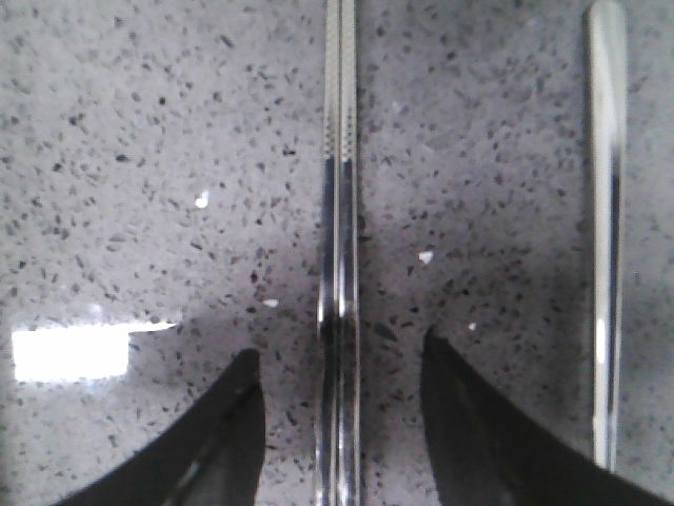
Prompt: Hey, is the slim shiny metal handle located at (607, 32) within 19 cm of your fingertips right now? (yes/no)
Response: Yes.

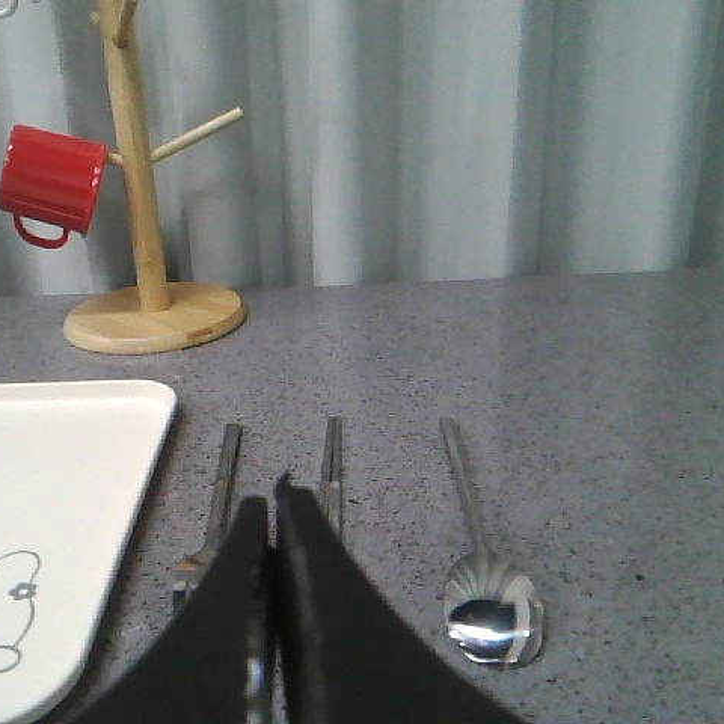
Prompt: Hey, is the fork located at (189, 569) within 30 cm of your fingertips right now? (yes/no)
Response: Yes.

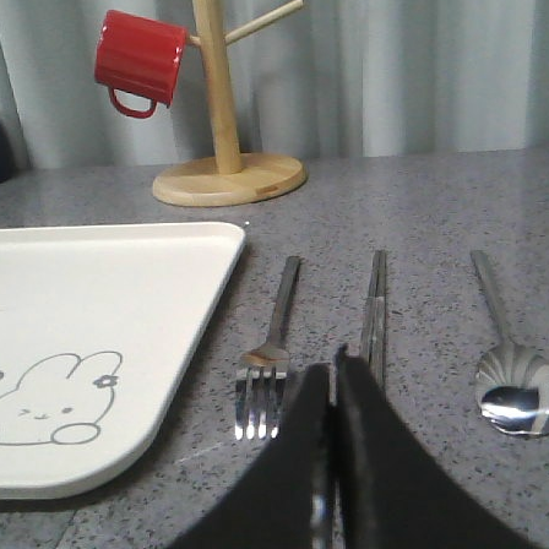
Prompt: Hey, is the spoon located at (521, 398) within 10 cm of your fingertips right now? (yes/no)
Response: No.

